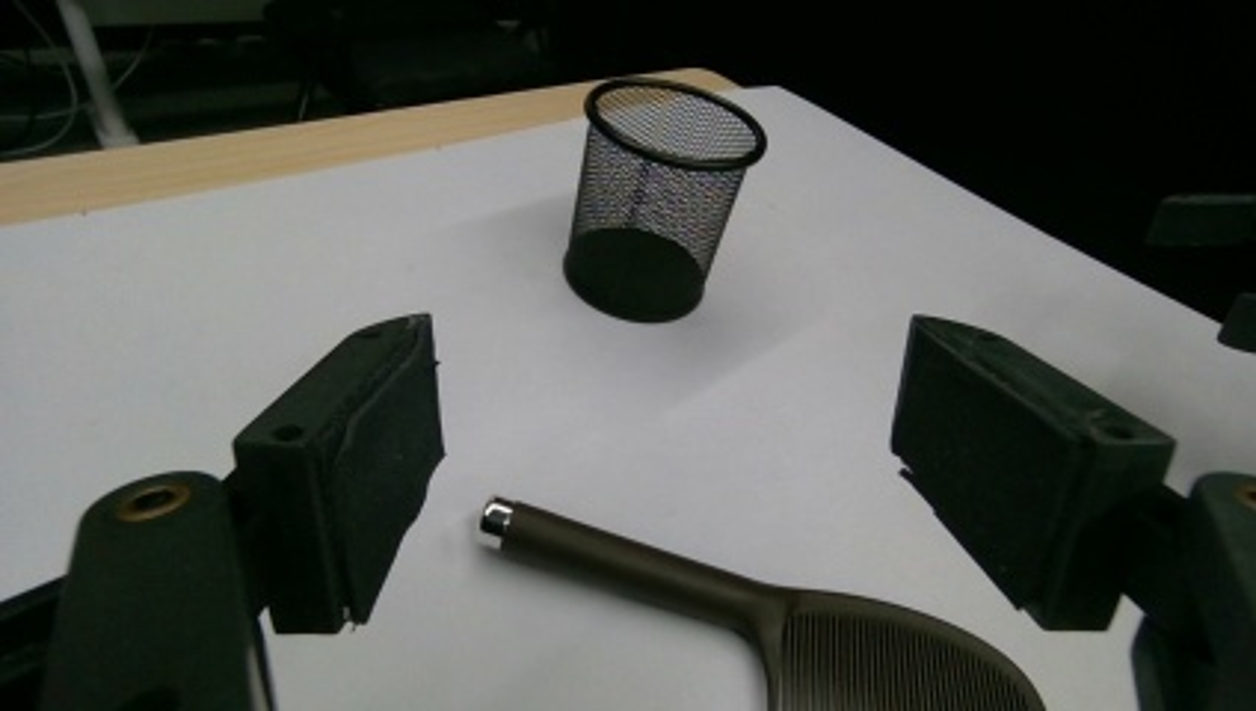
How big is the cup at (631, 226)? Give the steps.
Real size ≈ 12.7 cm
Opposite edges: (598, 306), (690, 88)
Apparent size = √((690 - 598)² + (306 - 88)²) = 237 px
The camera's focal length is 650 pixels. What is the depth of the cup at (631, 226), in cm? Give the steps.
Depth = focal length · real size / apparent size = 650 · 12.7 / 237 = 34.8 cm
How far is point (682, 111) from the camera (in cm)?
34.8
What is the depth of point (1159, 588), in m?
0.069
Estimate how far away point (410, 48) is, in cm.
106.4
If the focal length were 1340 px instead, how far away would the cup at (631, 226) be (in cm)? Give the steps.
Depth = focal length · real size / apparent size = 1340 · 12.7 / 237 = 71.8 cm
